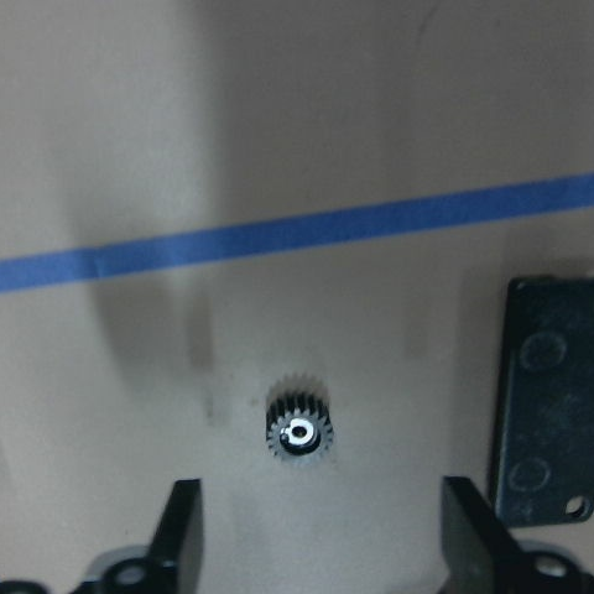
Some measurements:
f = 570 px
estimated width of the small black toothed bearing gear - 2.1 cm.
